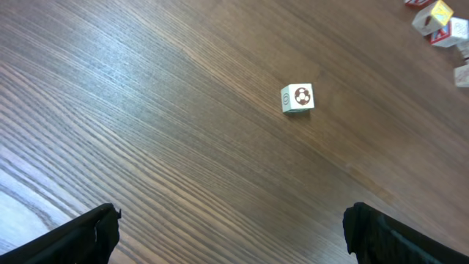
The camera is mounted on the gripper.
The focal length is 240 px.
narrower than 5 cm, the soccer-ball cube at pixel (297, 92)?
yes
